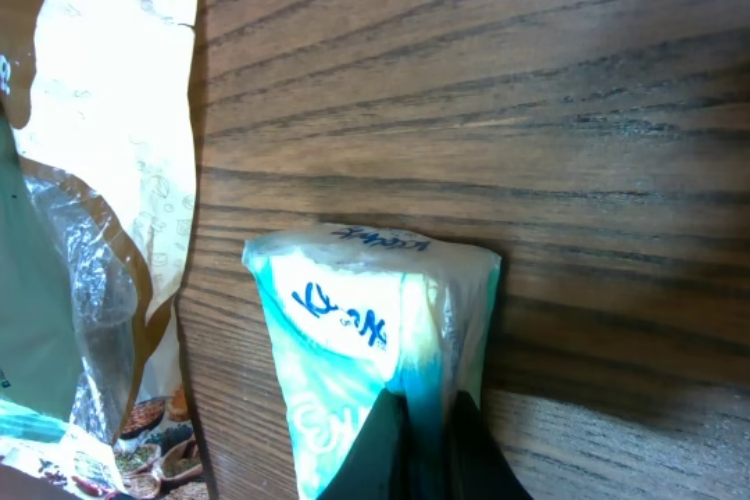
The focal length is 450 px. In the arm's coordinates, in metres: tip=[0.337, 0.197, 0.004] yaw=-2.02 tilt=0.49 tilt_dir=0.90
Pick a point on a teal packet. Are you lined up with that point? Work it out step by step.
Teal packet: at (347, 334)
Where the gripper would land: (439, 412)
Gap right in the picture ≈ -0.018 m
Gap up in the picture ≈ 0.018 m
Picture right, in the arm's axes = (cos(yaw), sin(yaw)) = (cos(-2.02), sin(-2.02)) = (-0.434, -0.901)
Picture up, in the arm's axes = (-sin(yaw), cos(yaw)) = (0.901, -0.434)
Move = gap right * picture right + gap up * picture up = -0.018 * (-0.434, -0.901) + 0.018 * (0.901, -0.434) = (0.024, 0.008) m
Goal = tip + move = (0.337, 0.197) + (0.024, 0.008) = (0.361, 0.205) m
Distance to move = sqrt(0.024^2 + 0.008^2) = 0.025 m
Lined up (within 0.02 m)? 0.025 >= 0.02, so no
